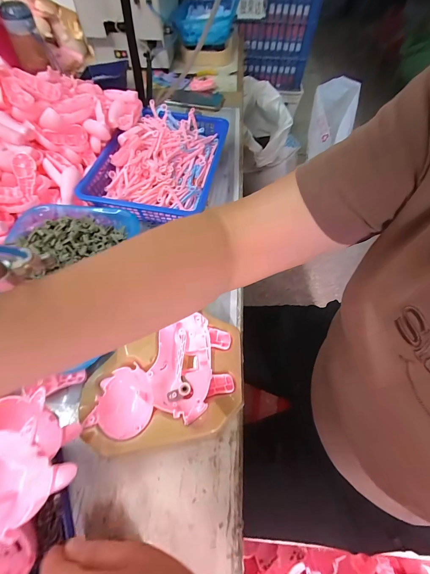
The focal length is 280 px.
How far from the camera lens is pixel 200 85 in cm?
73.2

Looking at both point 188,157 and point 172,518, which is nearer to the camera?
point 172,518

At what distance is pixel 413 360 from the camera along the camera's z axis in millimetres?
214

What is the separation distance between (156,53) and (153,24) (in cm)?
8.0

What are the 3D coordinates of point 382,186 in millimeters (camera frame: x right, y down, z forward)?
(117, -70, 195)

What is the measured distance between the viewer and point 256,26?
1037mm

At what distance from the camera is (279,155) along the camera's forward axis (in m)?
1.134

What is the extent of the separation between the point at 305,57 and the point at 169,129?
1.063m

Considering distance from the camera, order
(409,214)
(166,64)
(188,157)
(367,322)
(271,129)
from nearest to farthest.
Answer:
(409,214), (367,322), (188,157), (166,64), (271,129)

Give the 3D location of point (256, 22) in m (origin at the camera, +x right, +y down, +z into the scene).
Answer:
(0.154, -0.974, 1.028)

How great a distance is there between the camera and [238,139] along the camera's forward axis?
74.1 centimetres

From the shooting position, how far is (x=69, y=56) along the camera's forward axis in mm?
761

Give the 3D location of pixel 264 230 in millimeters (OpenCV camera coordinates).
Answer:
(40, -45, 226)

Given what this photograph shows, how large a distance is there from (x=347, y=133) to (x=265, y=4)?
0.537 m

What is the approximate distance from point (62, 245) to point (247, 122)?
40.60 inches

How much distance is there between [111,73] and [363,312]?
0.853 metres

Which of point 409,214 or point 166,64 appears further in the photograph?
point 166,64

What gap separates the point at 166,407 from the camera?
0.308 meters

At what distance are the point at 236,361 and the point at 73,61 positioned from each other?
942 mm

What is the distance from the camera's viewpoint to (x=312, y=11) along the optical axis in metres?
1.084

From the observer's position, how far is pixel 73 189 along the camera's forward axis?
0.463 meters

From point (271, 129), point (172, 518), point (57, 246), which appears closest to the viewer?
point (172, 518)

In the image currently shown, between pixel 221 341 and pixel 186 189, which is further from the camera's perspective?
pixel 186 189
